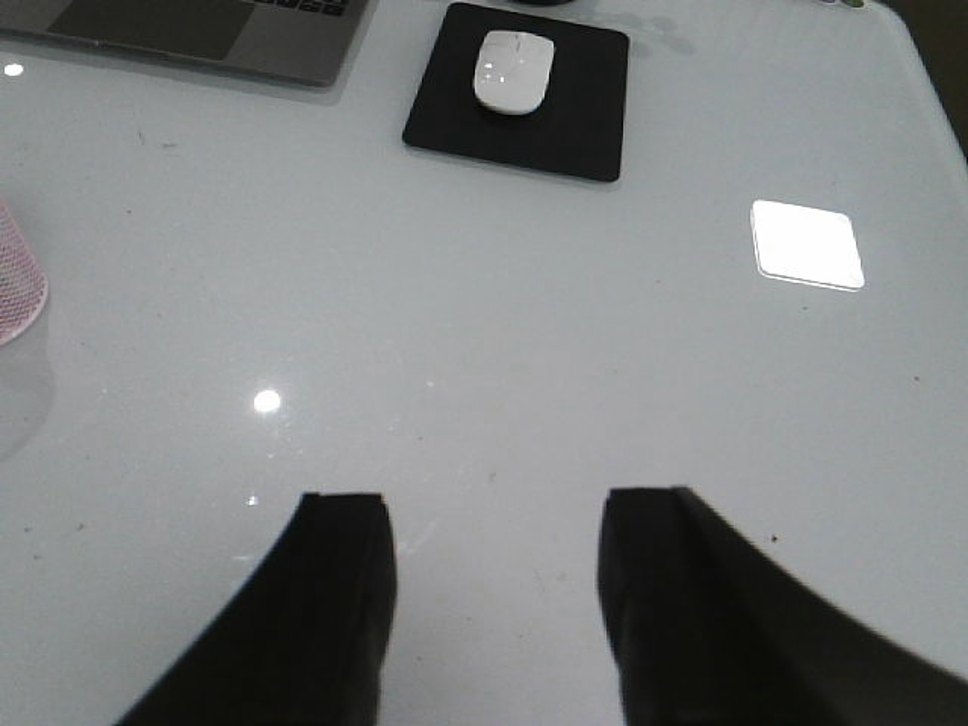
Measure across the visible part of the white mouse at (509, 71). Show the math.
Actual size ≈ 5.8 cm
Opposite edges: (475, 66), (548, 78)
Apparent size = √((548 - 475)² + (78 - 66)²) = 74 px
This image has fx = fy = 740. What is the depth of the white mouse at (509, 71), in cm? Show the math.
Distance from the camera = focal length · actual size / apparent size = 740 · 5.8 / 74 = 58.0 cm
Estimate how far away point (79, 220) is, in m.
0.474
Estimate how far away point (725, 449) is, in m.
0.422
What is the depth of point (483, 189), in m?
0.532
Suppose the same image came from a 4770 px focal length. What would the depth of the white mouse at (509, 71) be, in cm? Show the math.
Distance from the camera = focal length · actual size / apparent size = 4770 · 5.8 / 74 = 373.9 cm
